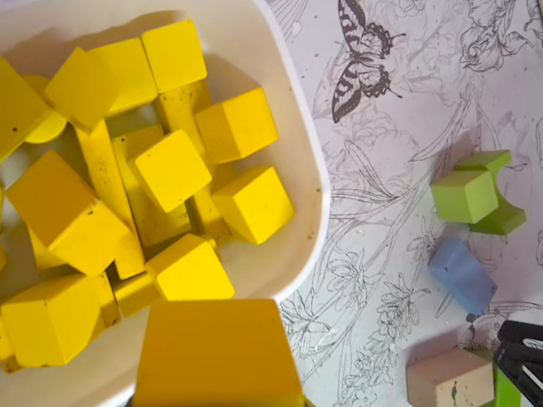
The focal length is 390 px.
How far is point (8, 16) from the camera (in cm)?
15.7
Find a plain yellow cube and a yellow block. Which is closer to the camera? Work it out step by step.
Plain yellow cube: at (252, 200), depth ≈ 21.0 cm
Yellow block: at (217, 399), depth ≈ 7.2 cm
Depths: 7.2 < 21.0
Closer: yellow block
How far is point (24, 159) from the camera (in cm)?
21.1
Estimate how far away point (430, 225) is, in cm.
32.1
